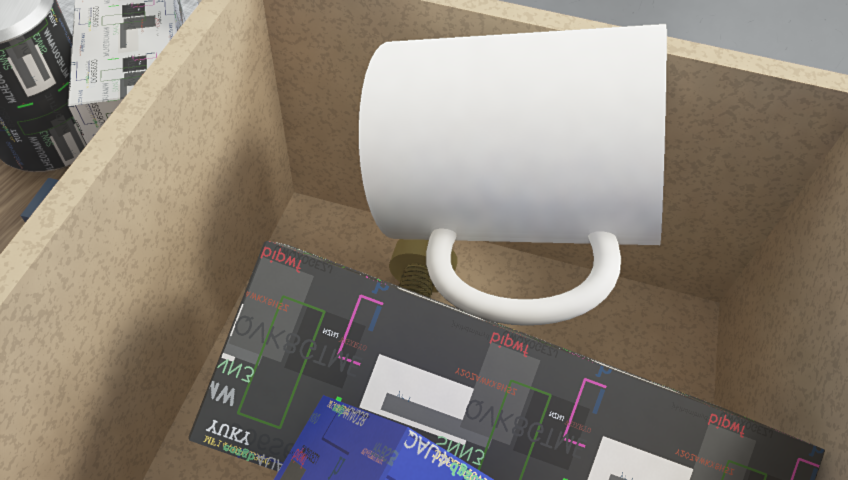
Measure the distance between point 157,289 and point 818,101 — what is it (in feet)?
0.991

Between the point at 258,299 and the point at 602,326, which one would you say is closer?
the point at 258,299

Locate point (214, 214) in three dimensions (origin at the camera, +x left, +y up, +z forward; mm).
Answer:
(106, 13, 362)

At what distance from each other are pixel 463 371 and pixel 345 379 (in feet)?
0.133

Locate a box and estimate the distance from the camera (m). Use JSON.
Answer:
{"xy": [460, 388], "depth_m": 0.246}

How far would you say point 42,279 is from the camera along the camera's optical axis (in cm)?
24.2

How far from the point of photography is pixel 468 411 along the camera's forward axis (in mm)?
246

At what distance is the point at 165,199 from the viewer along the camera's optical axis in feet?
1.015

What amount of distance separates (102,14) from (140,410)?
0.852 ft

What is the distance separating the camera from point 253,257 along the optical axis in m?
0.430

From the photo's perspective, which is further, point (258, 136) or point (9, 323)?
point (258, 136)

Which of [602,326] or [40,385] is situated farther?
[602,326]

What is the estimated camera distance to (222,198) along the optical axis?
1.201 feet

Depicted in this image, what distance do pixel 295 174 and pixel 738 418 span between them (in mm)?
299

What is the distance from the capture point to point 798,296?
320mm

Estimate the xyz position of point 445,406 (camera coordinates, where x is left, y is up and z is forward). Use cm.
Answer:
(-0.7, -5.7, 24.6)

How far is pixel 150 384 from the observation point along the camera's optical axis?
13.41 inches

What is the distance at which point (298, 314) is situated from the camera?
24.2 cm
